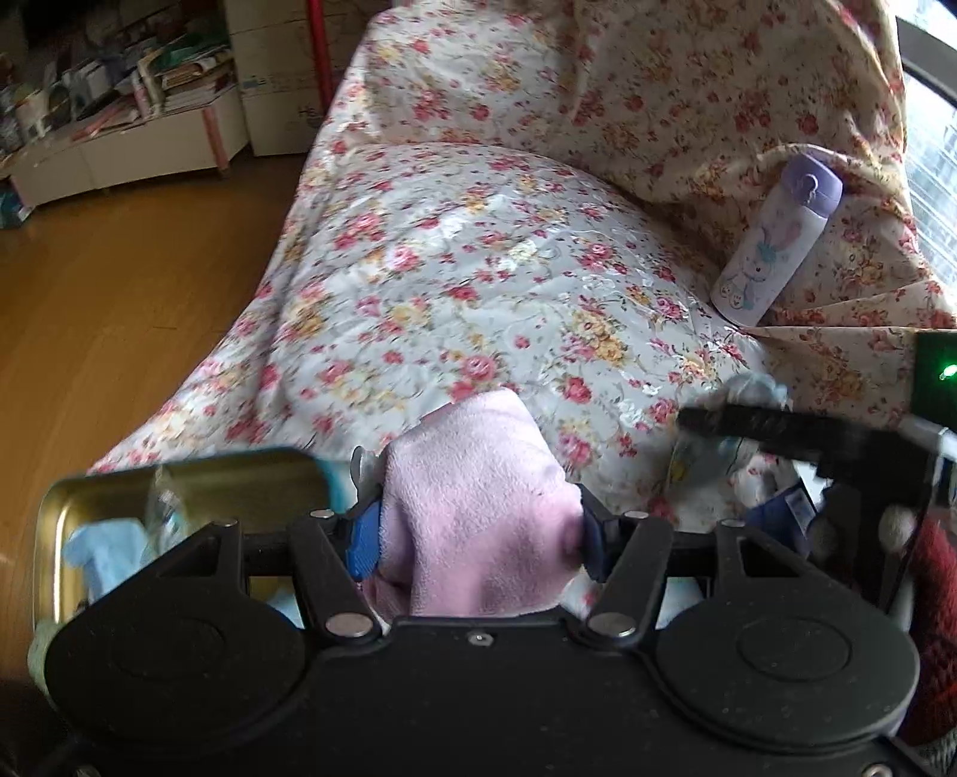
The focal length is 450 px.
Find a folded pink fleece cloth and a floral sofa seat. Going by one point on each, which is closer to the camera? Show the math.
Folded pink fleece cloth: at (479, 496), depth ≈ 12.7 cm
Floral sofa seat: at (479, 268), depth ≈ 40.2 cm
Depths: 12.7 < 40.2
Closer to the camera: folded pink fleece cloth
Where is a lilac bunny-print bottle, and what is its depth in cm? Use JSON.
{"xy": [772, 245], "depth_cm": 32.7}
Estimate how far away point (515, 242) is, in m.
0.428
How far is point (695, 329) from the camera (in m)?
0.388
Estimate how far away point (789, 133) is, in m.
0.324
